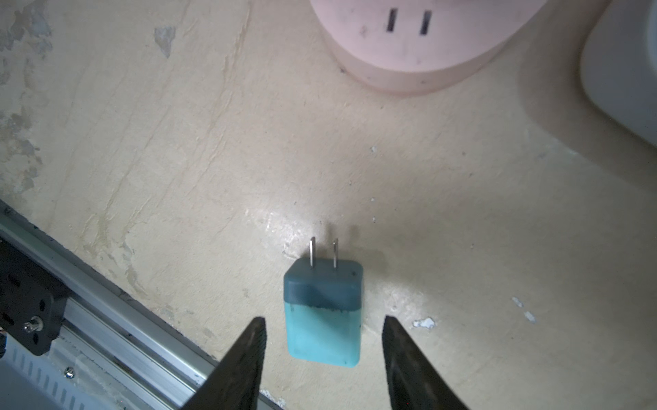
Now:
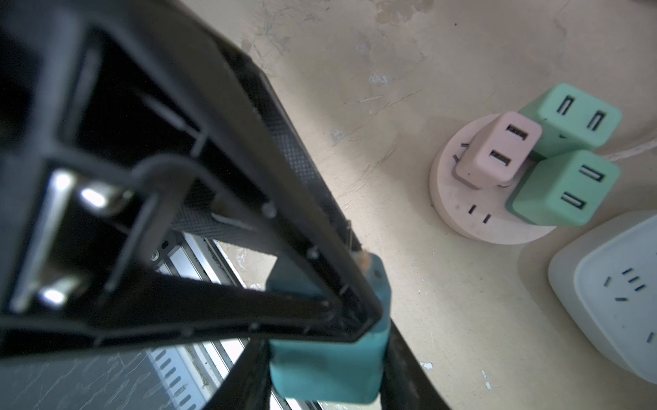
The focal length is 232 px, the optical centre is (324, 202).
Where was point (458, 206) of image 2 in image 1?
[365, 30]
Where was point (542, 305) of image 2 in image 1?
[586, 149]
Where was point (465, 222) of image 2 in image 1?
[390, 53]
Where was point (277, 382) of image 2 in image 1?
moved
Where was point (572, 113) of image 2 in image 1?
out of view
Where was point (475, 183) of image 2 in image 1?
out of view
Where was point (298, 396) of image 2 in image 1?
moved
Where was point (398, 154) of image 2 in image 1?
[260, 14]
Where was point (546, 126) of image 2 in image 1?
out of view
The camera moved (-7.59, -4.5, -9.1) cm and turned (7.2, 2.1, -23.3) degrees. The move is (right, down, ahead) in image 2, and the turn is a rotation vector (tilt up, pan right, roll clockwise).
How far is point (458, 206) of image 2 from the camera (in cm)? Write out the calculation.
Same point in image 1: (365, 30)
Lens distortion: small, but non-square pixels can throw off triangulation
Depth by eye ≈ 19.1 cm
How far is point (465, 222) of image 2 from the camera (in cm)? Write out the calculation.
Same point in image 1: (390, 53)
Lens distortion: small, but non-square pixels can throw off triangulation
Depth by eye ≈ 18.9 cm
